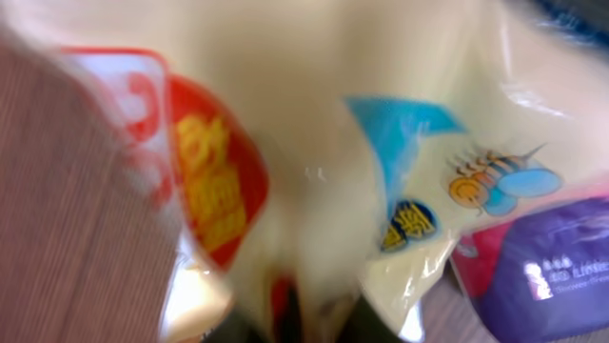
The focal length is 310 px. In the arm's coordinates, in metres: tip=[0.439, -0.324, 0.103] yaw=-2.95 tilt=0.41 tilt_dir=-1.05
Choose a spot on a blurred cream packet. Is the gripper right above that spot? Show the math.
Blurred cream packet: at (314, 143)
Where the gripper would land: (325, 216)
Error right in the picture ≈ -0.008 m
Error up in the picture ≈ 0.048 m
Picture right, in the arm's axes = (cos(yaw), sin(yaw)) = (cos(-2.95), sin(-2.95)) = (-0.982, -0.190)
Picture up, in the arm's axes = (-sin(yaw), cos(yaw)) = (0.190, -0.982)
Move = error right × picture right + error up × picture up = -0.008 × (-0.982, -0.190) + 0.048 × (0.190, -0.982) = (0.017, -0.046) m
Target = tip + move = (0.439, -0.324) + (0.017, -0.046) = (0.456, -0.370) m
Length of the move = √(0.017² + (-0.046)²) = 0.049 m
Lined up (within 0.02 m)? 0.049 ≥ 0.02, so no
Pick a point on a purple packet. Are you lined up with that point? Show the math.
Purple packet: at (542, 277)
Where the gripper would land: (325, 216)
Error right in the picture ≈ 0.097 m
Error up in the picture ≈ -0.012 m
Picture right, in the arm's axes = (cos(yaw), sin(yaw)) = (cos(-2.95), sin(-2.95)) = (-0.982, -0.190)
Picture up, in the arm's axes = (-sin(yaw), cos(yaw)) = (0.190, -0.982)
Move = error right × picture right + error up × picture up = 0.097 × (-0.982, -0.190) + (-0.012) × (0.190, -0.982) = (-0.098, -0.007) m
Target = tip + move = (0.439, -0.324) + (-0.098, -0.007) = (0.341, -0.331) m
Length of the move = √((-0.098)² + (-0.007)²) = 0.098 m
Lined up (within 0.02 m)? 0.098 ≥ 0.02, so no
